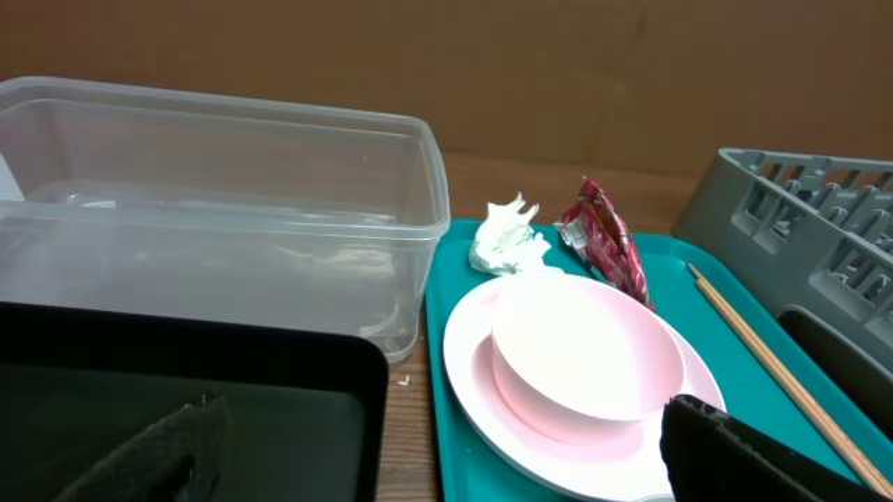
Input: After a horizontal flip of this photo, the gripper would be on which side of the white tissue located at [509, 248]: right or left?
Output: Right
Input: Is the red wrapper located at [593, 230] neither left of the centre nor in the exact middle of the photo?
Output: Yes
